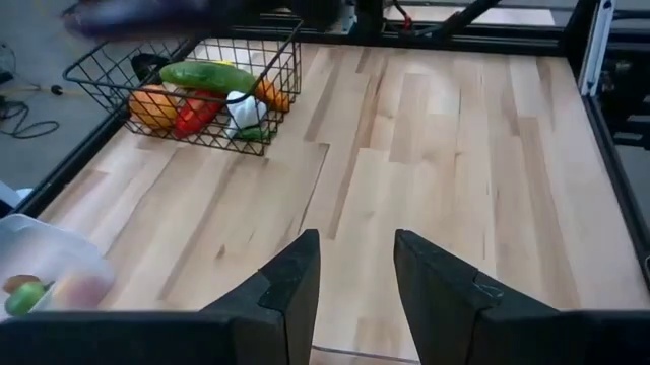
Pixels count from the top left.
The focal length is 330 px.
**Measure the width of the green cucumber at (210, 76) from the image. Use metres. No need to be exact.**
The green cucumber at (210, 76): about 0.04 metres.

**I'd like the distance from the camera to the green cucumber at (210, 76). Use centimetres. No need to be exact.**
It's about 50 centimetres away.

